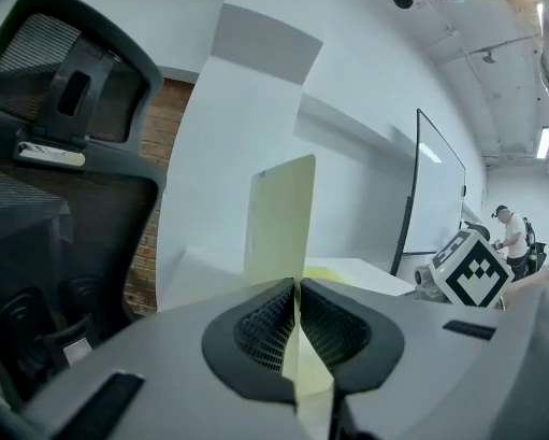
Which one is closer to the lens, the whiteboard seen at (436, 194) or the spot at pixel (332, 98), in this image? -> the spot at pixel (332, 98)
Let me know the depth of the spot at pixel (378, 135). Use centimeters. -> 72.7 cm
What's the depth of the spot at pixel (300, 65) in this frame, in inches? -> 18.0 in
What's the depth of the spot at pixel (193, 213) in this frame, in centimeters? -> 53.7 cm
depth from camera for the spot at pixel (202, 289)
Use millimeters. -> 335 mm
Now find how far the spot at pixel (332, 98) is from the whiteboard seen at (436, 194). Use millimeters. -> 931 mm
